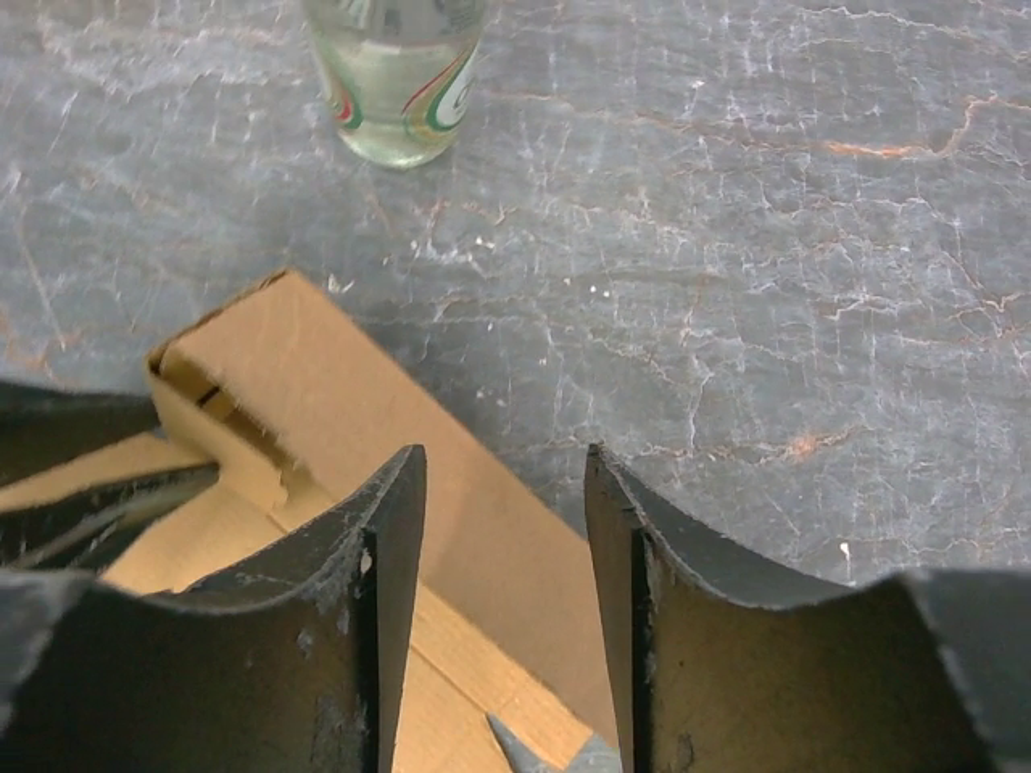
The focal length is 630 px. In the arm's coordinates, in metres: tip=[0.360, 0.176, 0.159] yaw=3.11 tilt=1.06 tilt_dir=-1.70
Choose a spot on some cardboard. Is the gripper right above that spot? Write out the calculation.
Cardboard: pixel (274, 387)
Spot straight below the gripper: (476, 472)
Offset right in the picture ≈ -0.061 m
Offset up in the picture ≈ 0.024 m
Picture right, in the arm's axes = (cos(yaw), sin(yaw)) = (cos(3.11), sin(3.11)) = (-1.000, 0.032)
Picture up, in the arm's axes = (-sin(yaw), cos(yaw)) = (-0.032, -1.000)
Move = offset right × picture right + offset up × picture up = -0.061 × (-1.000, 0.032) + 0.024 × (-0.032, -1.000) = (0.060, -0.026) m
New position = tip + move = (0.360, 0.176) + (0.060, -0.026) = (0.420, 0.150) m
Distance to move = √(0.060² + (-0.026)²) = 0.065 m
Lined up (within 0.02 m)? 0.065 ≥ 0.02, so no
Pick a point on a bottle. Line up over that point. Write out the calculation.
Bottle: pixel (395, 60)
Spot straight below the gripper: (476, 472)
Offset right in the picture ≈ -0.029 m
Offset up in the picture ≈ 0.139 m
Picture right, in the arm's axes = (cos(yaw), sin(yaw)) = (cos(3.11), sin(3.11)) = (-1.000, 0.032)
Picture up, in the arm's axes = (-sin(yaw), cos(yaw)) = (-0.032, -1.000)
Move = offset right × picture right + offset up × picture up = -0.029 × (-1.000, 0.032) + 0.139 × (-0.032, -1.000) = (0.025, -0.140) m
New position = tip + move = (0.360, 0.176) + (0.025, -0.140) = (0.385, 0.036) m
Distance to move = √(0.025² + (-0.140)²) = 0.142 m
Lined up already (within 0.02 m)? 0.142 ≥ 0.02, so no
